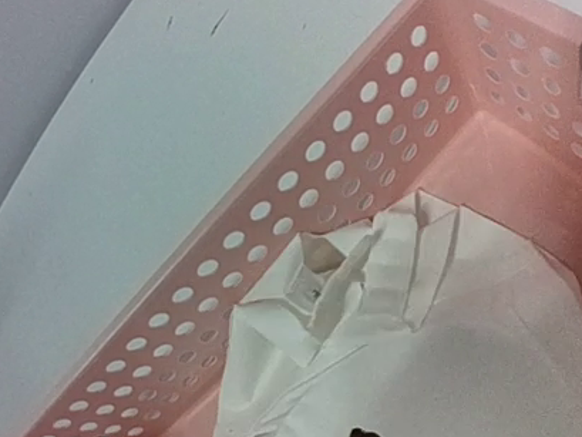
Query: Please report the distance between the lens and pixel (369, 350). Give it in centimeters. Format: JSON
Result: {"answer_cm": 17.0}
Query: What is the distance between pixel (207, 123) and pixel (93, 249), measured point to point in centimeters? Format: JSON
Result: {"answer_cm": 12.3}
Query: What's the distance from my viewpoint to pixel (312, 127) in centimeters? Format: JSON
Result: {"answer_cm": 16.8}
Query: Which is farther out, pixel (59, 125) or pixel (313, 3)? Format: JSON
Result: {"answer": "pixel (59, 125)"}
